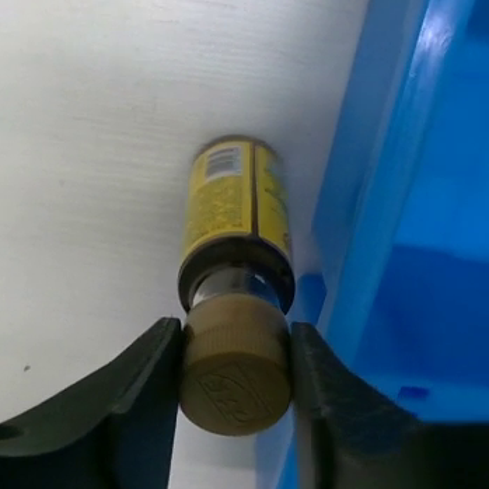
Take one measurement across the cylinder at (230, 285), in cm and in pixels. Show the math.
Physical size ≈ 3.5 cm
Opposite edges: (178, 285), (293, 285)
Size in pixels = 293 - 178 = 115 px
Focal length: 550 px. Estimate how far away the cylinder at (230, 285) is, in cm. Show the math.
Depth = focal length * physical size / size in pixels = 550 * 3.5 / 115 = 16.7 cm
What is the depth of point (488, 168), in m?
0.262
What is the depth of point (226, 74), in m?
0.241
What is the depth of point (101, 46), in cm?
23.3
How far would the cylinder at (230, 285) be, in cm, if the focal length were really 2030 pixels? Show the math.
Depth = focal length * physical size / size in pixels = 2030 * 3.5 / 115 = 61.8 cm
